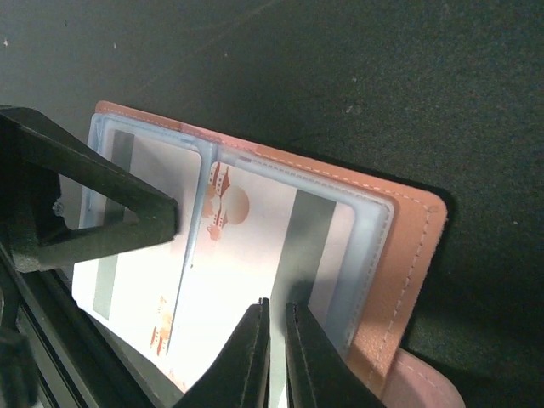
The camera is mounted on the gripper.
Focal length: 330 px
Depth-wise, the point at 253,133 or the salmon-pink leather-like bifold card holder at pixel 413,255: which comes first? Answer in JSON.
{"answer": "salmon-pink leather-like bifold card holder at pixel 413,255"}
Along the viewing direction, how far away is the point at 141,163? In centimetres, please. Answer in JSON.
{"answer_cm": 13.4}
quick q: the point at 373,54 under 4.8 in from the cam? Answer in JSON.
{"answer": true}
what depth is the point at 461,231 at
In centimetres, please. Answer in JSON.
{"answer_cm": 7.7}
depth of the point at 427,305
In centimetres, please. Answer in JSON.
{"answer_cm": 8.2}
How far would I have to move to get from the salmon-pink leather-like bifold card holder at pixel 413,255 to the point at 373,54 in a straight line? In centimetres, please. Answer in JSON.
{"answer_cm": 5.3}
